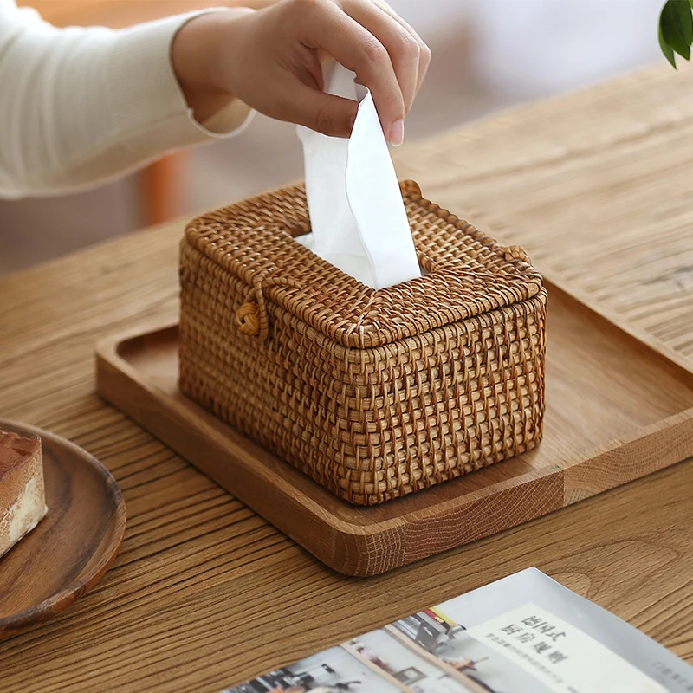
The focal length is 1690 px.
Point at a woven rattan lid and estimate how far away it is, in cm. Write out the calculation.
Position in the image: (343, 295)
Edges: (184, 241), (538, 290)
Size in pixels = sqrt((538 - 184)**2 + (290 - 241)**2) = 357 px
Physical size ~ 18.7 cm
Distance = focal length * physical size / size in pixels = 1690 * 18.7 / 357 = 88.5 cm
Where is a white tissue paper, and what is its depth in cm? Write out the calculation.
Position in the image: (357, 197)
Edges: (334, 65), (376, 287)
Size in pixels = sqrt((376 - 334)**2 + (287 - 65)**2) = 226 px
Physical size ~ 11.6 cm
Distance = focal length * physical size / size in pixels = 1690 * 11.6 / 226 = 86.7 cm
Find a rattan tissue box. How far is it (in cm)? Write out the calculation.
Position in the image: (364, 348)
Edges: (182, 301), (543, 395)
Size in pixels = sqrt((543 - 182)**2 + (395 - 301)**2) = 373 px
Physical size ~ 19.4 cm
Distance = focal length * physical size / size in pixels = 1690 * 19.4 / 373 = 87.9 cm
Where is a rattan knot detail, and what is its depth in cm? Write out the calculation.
Position in the image: (257, 304)
Edges: (244, 333), (274, 268)
Size in pixels = sqrt((274 - 244)**2 + (333 - 268)**2) = 72 px
Physical size ~ 3.8 cm
Distance = focal length * physical size / size in pixels = 1690 * 3.8 / 72 = 89.2 cm
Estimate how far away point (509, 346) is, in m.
0.877
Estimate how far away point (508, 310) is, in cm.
86.7
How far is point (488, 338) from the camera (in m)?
0.868
